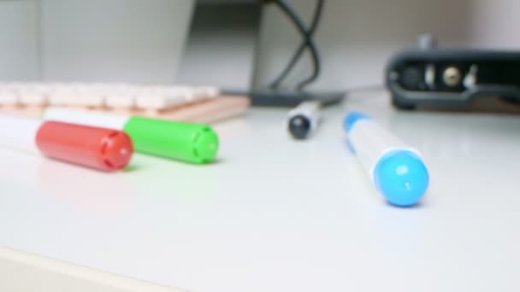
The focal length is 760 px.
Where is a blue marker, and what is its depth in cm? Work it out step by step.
Position in the image: (387, 160)
Endpoints: (347, 114), (420, 199)
Size in pixels = √((420 − 347)² + (199 − 114)²) = 112 px
True size ≈ 4.3 cm
Distance from the camera = focal length × true size ÷ size in pixels = 760 × 4.3 ÷ 112 = 29.2 cm
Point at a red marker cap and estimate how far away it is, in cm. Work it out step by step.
Position in the image: (85, 145)
Endpoints: (36, 136), (131, 154)
Size in pixels = √((131 − 36)² + (154 − 136)²) = 97 px
True size ≈ 4.3 cm
Distance from the camera = focal length × true size ÷ size in pixels = 760 × 4.3 ÷ 97 = 33.7 cm
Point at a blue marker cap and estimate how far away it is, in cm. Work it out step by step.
Position in the image: (401, 178)
Endpoints: (386, 154), (417, 201)
Size in pixels = √((417 − 386)² + (201 − 154)²) = 56 px
True size ≈ 2.1 cm
Distance from the camera = focal length × true size ÷ size in pixels = 760 × 2.1 ÷ 56 = 28.5 cm
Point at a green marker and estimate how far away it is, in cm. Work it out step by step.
Position in the image: (150, 133)
Endpoints: (47, 109), (216, 148)
Size in pixels = √((216 − 47)² + (148 − 109)²) = 173 px
True size ≈ 8.3 cm
Distance from the camera = focal length × true size ÷ size in pixels = 760 × 8.3 ÷ 173 = 36.5 cm
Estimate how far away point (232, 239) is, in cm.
26.1
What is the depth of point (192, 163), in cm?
36.1
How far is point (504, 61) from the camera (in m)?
0.521
